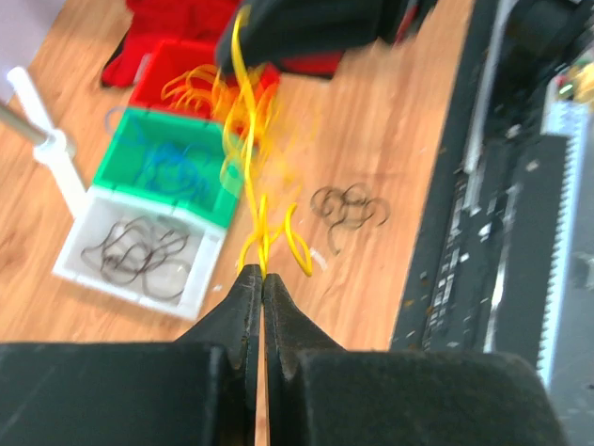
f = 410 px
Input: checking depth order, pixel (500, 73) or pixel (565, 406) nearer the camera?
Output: pixel (565, 406)
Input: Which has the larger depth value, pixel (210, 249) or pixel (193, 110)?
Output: pixel (193, 110)
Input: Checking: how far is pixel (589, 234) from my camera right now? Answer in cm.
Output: 50.5
